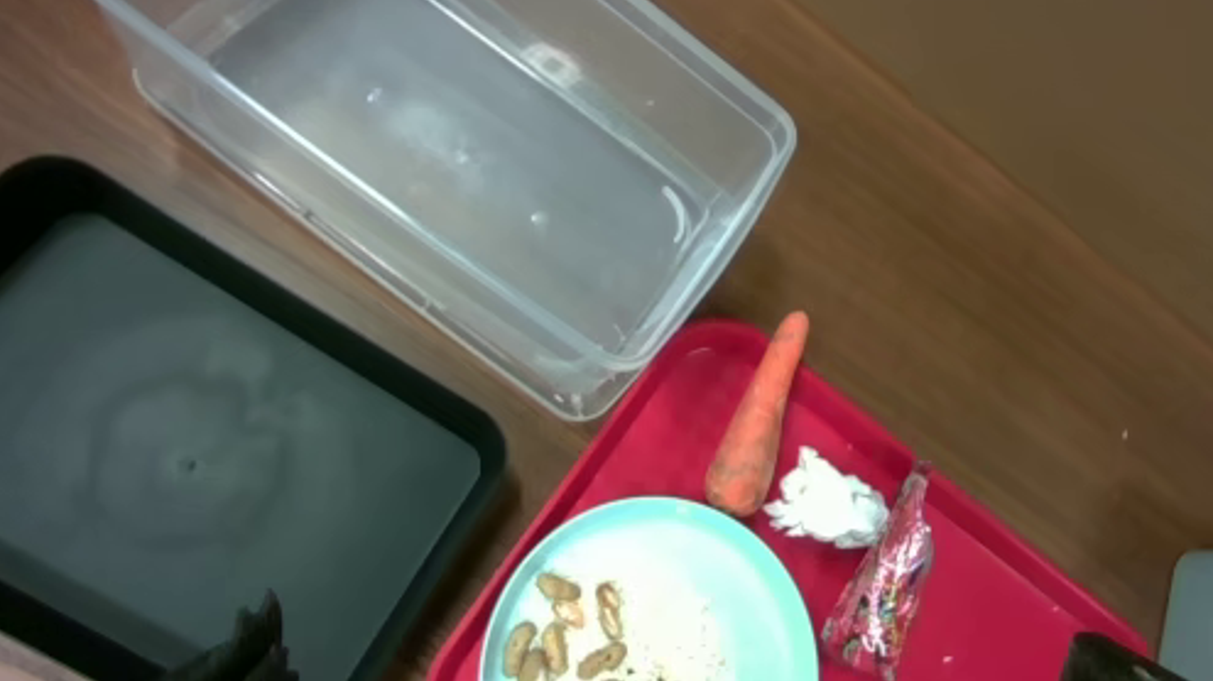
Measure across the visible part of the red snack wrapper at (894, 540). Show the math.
Actual size ≈ 13.1 cm
Opposite edges: (853, 668), (920, 463)
Size in pixels = √((920 − 853)² + (668 − 463)²) = 216 px
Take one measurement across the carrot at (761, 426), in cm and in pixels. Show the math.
Actual size ≈ 12.7 cm
Opposite edges: (724, 511), (808, 323)
Size in pixels = √((808 − 724)² + (511 − 323)²) = 206 px
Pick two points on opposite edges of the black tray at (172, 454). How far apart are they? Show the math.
Actual size ≈ 19.6 cm
Opposite edges: (31, 642), (259, 277)
Size in pixels = √((259 − 31)² + (642 − 277)²) = 430 px
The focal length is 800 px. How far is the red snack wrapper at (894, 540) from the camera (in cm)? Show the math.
Distance = focal length × actual size / size in pixels = 800 × 13.1 / 216 = 48.5 cm
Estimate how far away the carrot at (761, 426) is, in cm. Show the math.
Distance = focal length × actual size / size in pixels = 800 × 12.7 / 206 = 49.3 cm
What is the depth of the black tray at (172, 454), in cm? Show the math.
Distance = focal length × actual size / size in pixels = 800 × 19.6 / 430 = 36.5 cm
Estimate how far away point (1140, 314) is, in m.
0.632
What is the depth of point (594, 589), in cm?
43.0
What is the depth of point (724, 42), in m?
0.574
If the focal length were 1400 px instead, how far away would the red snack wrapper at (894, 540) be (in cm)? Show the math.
Distance = focal length × actual size / size in pixels = 1400 × 13.1 / 216 = 84.9 cm
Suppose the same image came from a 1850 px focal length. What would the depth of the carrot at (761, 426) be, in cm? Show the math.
Distance = focal length × actual size / size in pixels = 1850 × 12.7 / 206 = 114.1 cm
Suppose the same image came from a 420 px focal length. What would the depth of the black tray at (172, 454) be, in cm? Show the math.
Distance = focal length × actual size / size in pixels = 420 × 19.6 / 430 = 19.1 cm
